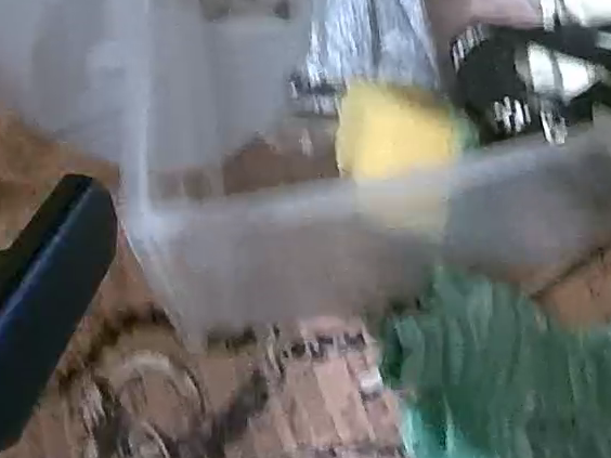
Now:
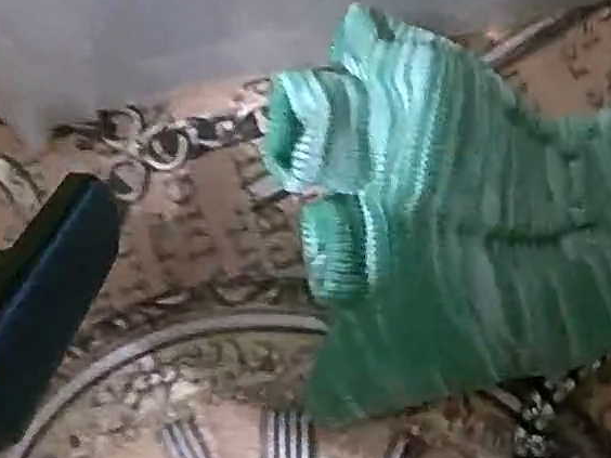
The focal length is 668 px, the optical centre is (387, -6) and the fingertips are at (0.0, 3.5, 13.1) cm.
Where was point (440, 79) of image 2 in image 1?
[498, 319]
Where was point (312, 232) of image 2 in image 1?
[411, 417]
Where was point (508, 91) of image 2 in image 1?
[544, 324]
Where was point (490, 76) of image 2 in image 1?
[532, 313]
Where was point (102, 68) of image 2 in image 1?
[248, 298]
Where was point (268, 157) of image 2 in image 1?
[377, 366]
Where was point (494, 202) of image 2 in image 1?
[532, 397]
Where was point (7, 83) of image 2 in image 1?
[179, 311]
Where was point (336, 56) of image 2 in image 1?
[428, 304]
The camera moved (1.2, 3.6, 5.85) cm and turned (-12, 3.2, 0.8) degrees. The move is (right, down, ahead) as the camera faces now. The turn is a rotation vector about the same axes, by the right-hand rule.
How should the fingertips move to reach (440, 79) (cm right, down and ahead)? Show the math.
Same point in image 1: (498, 319)
Lens distortion: too large to triangulate
Depth ≈ 11.8 cm
Right of the camera = (x − centre x) × depth / focal length = (440 − 387) × 11.8 / 668 = 0.9 cm
Down from the camera = (y − centre y) × depth / focal length = (79 − (-6)) × 11.8 / 668 = 1.5 cm
From the fingertips = (right, down, depth) − fingertips = (0.9, 1.5, 11.8) − (0.0, 3.5, 13.1) = (0.9, -2.0, -1.3) cm
If I closed now, would that point be between the fingertips? no
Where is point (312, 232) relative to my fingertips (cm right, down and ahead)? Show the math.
Same point in image 1: (411, 417)
Lens distortion: too large to triangulate
Depth ≈ 11.2 cm
Right of the camera ≈ -1.3 cm
Down from the camera ≈ 4.2 cm
From the fingertips = (right, down, depth) − fingertips = (-1.3, 4.2, 11.2) − (0.0, 3.5, 13.1) = (-1.3, 0.7, -1.9) cm
If I closed now, would that point be between the fingertips? yes
